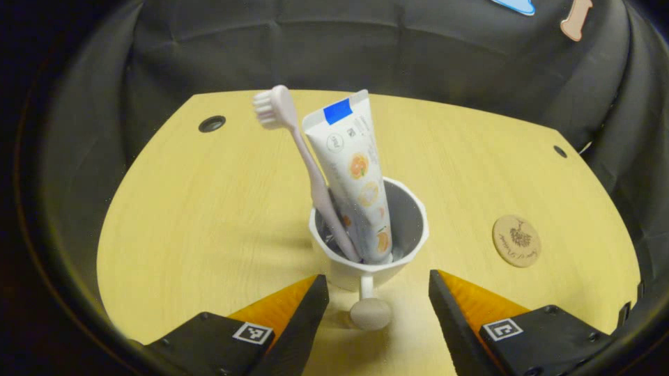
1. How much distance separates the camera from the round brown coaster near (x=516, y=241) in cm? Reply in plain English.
Roughly 23.6 cm from the viewpoint.
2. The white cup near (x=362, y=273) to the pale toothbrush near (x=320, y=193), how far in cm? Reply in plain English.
Looks like 6.1 cm.
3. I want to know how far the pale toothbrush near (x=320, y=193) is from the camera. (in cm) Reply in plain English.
It's about 12.2 cm away.
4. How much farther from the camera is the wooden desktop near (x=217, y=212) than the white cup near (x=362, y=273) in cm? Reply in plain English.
The wooden desktop near (x=217, y=212) sits 13.9 cm further back.
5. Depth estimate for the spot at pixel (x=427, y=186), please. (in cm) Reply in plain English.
It's roughly 30.7 cm from the lens.
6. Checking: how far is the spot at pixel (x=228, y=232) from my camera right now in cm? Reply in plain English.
I'd say 24.9 cm.
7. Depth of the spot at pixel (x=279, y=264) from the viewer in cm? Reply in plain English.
Approximately 22.7 cm.
